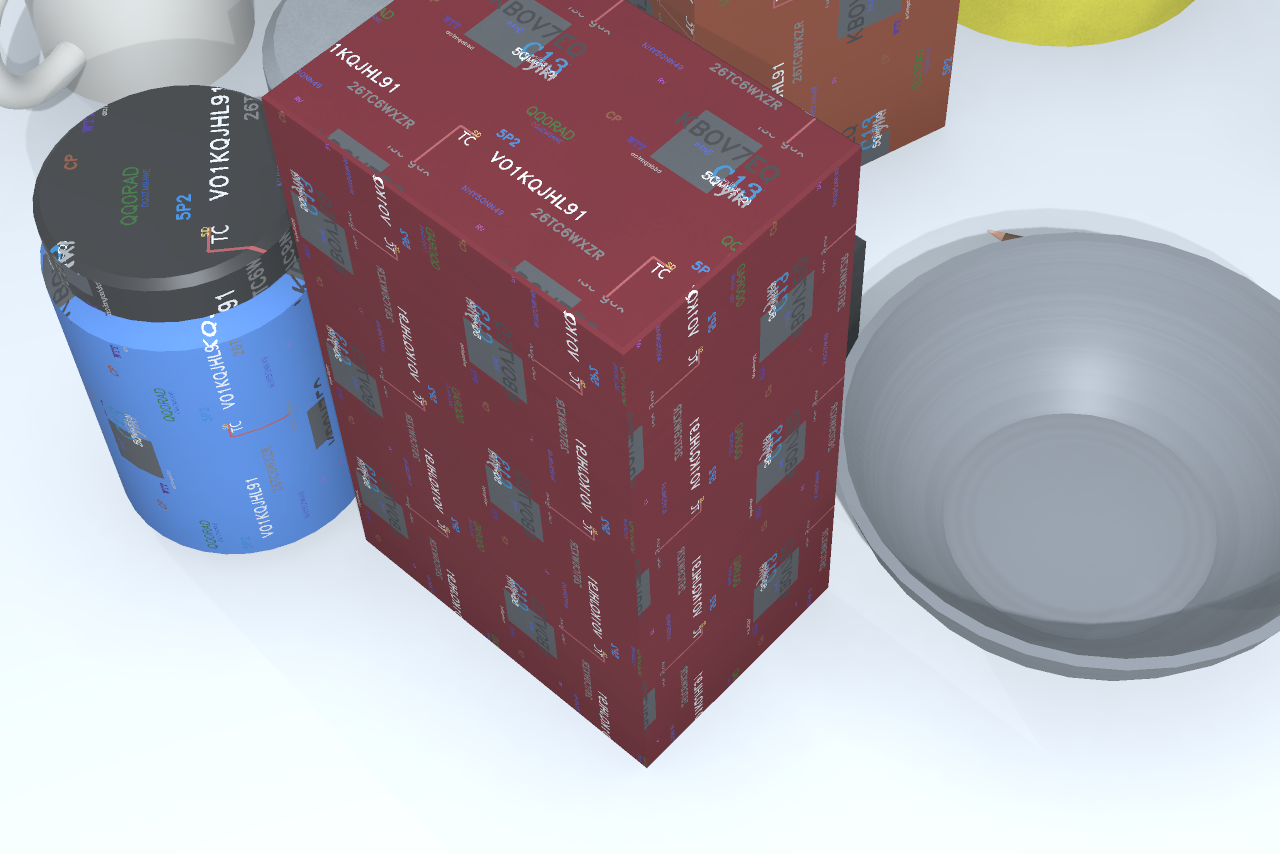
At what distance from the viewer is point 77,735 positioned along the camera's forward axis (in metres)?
0.54

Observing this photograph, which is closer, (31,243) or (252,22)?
(31,243)

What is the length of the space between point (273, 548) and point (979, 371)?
190 millimetres

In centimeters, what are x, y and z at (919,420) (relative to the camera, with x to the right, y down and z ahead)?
(7.3, -0.2, 57.4)

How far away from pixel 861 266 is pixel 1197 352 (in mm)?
92

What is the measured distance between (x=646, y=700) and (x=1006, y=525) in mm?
116

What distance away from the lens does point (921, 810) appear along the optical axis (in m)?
0.53

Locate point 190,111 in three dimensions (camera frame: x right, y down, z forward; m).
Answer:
(-0.105, -0.073, 0.515)

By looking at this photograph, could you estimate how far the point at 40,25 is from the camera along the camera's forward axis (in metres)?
0.66

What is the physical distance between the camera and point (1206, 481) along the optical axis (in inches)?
22.53

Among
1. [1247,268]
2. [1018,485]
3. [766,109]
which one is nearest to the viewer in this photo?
[766,109]

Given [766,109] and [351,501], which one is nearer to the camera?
[766,109]

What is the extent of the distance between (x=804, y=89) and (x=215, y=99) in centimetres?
17.0

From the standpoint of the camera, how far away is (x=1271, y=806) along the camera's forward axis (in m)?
0.52

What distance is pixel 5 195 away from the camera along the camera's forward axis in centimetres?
65.0

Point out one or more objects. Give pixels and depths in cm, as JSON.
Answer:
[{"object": "jar", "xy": [193, 318], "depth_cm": 49.4}]

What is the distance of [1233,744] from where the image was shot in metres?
0.53

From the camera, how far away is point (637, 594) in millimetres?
469
